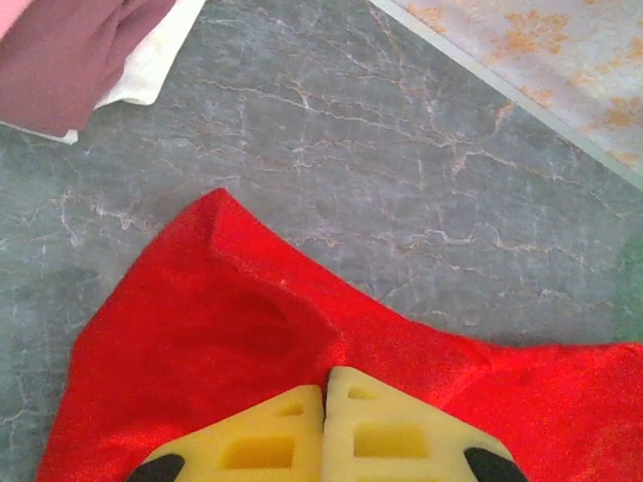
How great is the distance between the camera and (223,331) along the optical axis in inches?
9.95

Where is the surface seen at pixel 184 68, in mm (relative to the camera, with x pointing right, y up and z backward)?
(-81, 101, -269)

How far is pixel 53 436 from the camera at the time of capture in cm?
21.3

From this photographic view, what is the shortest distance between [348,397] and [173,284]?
7.14 inches

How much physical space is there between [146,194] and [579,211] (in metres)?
0.385

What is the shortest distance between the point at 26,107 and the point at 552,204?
403 mm

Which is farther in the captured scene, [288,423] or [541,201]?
[541,201]

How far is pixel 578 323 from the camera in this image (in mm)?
418

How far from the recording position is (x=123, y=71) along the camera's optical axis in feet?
0.744

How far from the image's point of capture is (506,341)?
0.372 m

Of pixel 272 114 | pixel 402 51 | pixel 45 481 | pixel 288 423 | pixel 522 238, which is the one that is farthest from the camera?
pixel 522 238

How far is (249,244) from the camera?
261 mm

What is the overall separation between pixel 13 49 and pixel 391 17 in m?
0.261

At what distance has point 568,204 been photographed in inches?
16.91

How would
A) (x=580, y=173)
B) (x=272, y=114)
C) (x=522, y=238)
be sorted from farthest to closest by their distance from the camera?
(x=580, y=173) > (x=522, y=238) > (x=272, y=114)

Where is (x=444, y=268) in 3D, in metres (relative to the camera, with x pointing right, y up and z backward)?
(0.092, -0.020, -0.349)

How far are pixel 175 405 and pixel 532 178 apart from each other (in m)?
0.340

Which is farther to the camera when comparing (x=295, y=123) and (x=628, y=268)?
(x=628, y=268)

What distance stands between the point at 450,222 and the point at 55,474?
0.289 meters

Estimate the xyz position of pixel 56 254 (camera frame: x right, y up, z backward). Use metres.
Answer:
(-0.132, -0.006, -0.230)

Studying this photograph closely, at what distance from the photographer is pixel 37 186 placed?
22.8 centimetres

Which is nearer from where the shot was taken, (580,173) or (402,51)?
(402,51)

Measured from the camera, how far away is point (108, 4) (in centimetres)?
19.8
